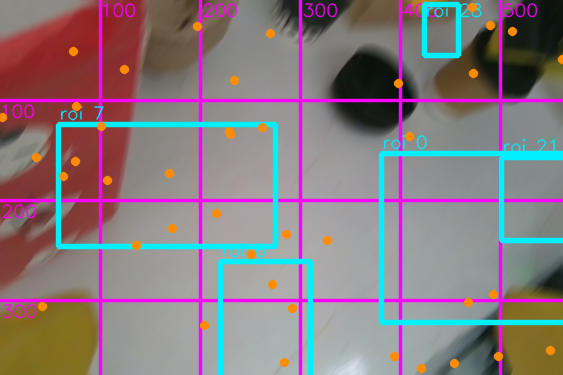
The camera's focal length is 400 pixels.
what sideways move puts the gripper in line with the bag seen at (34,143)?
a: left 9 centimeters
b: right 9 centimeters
a
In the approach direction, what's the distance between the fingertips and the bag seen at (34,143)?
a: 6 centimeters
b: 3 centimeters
a
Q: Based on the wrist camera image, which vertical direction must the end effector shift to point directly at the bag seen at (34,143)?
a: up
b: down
a
